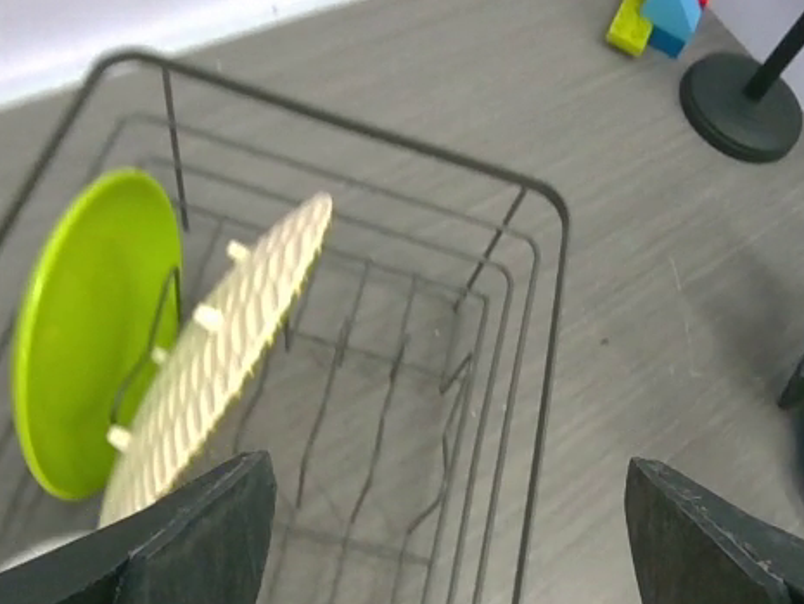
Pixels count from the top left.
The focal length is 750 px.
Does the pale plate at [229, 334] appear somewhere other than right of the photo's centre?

yes

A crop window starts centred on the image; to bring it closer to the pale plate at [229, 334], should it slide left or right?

left

